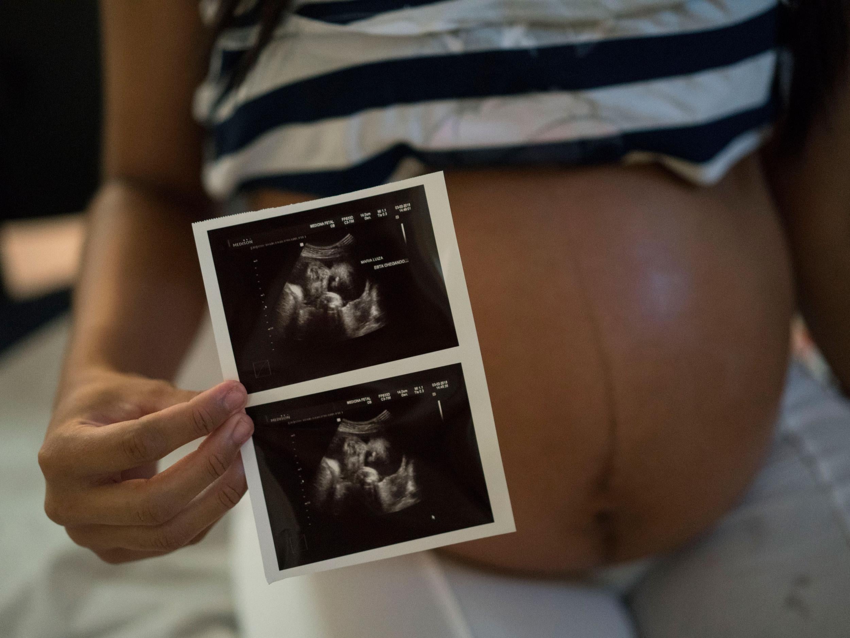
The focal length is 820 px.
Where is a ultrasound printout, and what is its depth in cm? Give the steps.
Location: (356, 378)
Opposite edges: (319, 201), (393, 555)
Size in pixels = sqrt((393 - 319)^2 + (555 - 201)^2) = 362 px
Real size: about 15.5 cm
Distance from the camera = focal length * real size / size in pixels = 820 * 15.5 / 362 = 35.1 cm
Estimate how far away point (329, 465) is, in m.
0.360
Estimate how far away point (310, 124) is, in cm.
47.1
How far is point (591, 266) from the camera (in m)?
0.461
